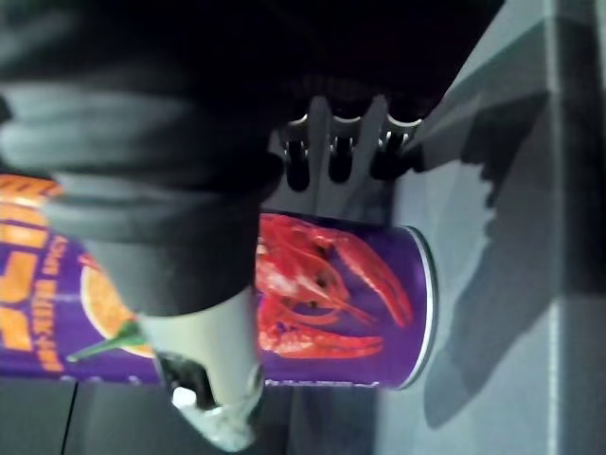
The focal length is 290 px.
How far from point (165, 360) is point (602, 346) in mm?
98

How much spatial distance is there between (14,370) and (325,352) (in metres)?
0.103

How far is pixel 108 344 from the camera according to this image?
0.090 meters

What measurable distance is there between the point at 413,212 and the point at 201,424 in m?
0.114

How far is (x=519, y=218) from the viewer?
77 mm

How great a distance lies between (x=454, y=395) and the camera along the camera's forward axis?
0.304ft

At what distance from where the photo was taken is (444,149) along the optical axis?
113 millimetres

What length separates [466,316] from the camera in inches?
3.61

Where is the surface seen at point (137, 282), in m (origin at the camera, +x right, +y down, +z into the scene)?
(-0.031, 0.009, 0.056)

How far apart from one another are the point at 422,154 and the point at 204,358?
11.9cm

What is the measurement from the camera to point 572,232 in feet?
0.212

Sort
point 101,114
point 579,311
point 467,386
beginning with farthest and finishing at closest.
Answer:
1. point 467,386
2. point 579,311
3. point 101,114

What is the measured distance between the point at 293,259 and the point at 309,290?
1.2cm

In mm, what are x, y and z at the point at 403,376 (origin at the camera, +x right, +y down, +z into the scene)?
(43, 55, 113)

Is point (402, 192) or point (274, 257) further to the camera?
point (402, 192)

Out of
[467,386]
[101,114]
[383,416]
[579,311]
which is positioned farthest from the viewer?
[383,416]

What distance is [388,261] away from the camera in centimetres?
11.0

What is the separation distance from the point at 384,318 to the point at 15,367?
0.407 feet

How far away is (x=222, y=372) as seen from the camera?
0.229 feet

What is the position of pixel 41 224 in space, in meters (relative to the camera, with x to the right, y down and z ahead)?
(-0.082, -0.004, 0.091)

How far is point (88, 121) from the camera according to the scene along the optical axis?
0.040m

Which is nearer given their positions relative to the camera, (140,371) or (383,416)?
(140,371)

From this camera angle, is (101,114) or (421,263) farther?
(421,263)
